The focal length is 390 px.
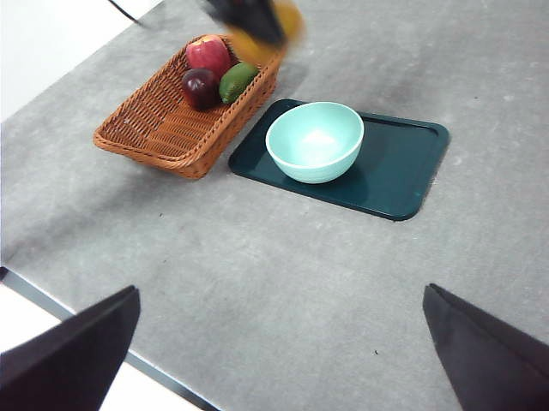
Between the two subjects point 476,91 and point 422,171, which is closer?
point 422,171

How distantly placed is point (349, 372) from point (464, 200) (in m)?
0.23

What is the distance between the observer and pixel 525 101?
0.51 meters

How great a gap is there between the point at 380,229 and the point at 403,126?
172 mm

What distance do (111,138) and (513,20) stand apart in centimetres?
66.2

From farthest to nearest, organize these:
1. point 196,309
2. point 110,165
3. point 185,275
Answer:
point 110,165, point 185,275, point 196,309

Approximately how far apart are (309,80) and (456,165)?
289 mm

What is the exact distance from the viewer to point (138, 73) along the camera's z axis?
2.531 ft

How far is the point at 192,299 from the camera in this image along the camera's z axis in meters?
0.42

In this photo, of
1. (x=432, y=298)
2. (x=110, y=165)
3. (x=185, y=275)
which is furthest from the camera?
(x=110, y=165)

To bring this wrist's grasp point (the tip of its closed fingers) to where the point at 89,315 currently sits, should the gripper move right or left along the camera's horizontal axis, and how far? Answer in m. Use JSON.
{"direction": "left", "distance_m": 0.050}

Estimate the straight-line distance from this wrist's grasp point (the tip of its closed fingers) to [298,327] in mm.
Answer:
275

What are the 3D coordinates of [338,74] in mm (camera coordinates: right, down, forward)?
(94, -215, 637)

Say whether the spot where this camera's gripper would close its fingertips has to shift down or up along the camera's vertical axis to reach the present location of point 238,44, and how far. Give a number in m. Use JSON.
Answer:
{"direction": "up", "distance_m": 0.171}

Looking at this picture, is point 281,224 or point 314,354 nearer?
point 314,354

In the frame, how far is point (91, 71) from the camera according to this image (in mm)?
816

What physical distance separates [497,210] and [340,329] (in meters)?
0.21

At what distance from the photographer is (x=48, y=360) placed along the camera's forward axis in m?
0.08

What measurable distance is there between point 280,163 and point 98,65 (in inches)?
23.37

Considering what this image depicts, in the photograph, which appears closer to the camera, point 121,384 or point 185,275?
point 121,384

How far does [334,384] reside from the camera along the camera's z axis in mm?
344

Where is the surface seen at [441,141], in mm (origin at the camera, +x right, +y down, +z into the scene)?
(202, -79, 490)

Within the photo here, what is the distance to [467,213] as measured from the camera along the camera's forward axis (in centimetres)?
42.5

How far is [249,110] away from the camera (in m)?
0.59

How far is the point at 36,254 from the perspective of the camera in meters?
0.52

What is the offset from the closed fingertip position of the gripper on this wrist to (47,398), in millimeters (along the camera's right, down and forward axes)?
(-51, 12, -41)

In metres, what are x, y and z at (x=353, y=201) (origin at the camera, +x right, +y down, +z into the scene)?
(0.087, -0.003, 0.462)
